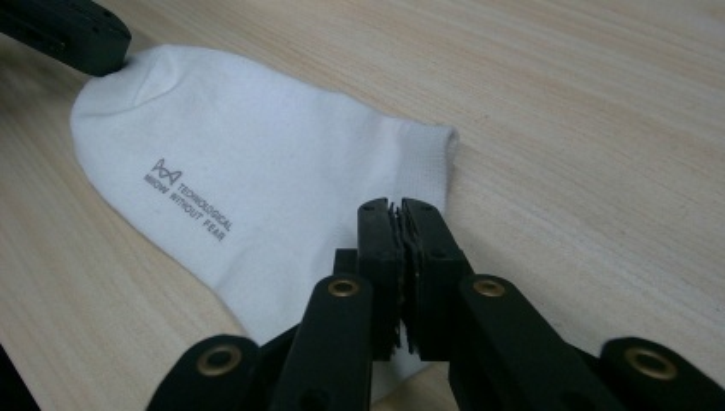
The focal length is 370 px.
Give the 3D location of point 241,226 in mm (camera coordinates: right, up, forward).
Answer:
(-41, -7, 128)

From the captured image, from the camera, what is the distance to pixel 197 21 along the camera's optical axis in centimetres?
18.0

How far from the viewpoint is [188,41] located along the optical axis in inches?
6.88

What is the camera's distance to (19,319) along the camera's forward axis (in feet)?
0.431

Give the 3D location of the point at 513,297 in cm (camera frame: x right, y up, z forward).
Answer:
(2.7, -1.6, 6.6)

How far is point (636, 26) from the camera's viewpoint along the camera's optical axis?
135mm

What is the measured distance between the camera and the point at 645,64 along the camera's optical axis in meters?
0.128

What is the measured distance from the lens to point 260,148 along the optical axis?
0.457 feet

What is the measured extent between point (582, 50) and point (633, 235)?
71 millimetres

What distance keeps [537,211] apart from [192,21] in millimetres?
178

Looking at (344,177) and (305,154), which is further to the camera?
(305,154)

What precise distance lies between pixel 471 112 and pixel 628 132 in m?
0.050

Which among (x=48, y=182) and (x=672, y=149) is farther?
(x=48, y=182)

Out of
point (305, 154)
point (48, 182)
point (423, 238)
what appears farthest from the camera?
point (48, 182)

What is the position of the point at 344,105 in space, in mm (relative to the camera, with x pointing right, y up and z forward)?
(-6, 37, 139)

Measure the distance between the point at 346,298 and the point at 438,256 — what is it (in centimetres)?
2.1

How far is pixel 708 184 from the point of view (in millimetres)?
109

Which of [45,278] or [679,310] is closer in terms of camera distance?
[679,310]

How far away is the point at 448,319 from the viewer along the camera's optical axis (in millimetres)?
73

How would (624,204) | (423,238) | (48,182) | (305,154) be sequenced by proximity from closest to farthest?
(423,238), (624,204), (305,154), (48,182)

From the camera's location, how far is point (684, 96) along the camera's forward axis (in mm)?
121

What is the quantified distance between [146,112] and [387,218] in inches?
4.87

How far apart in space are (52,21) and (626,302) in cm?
21.6
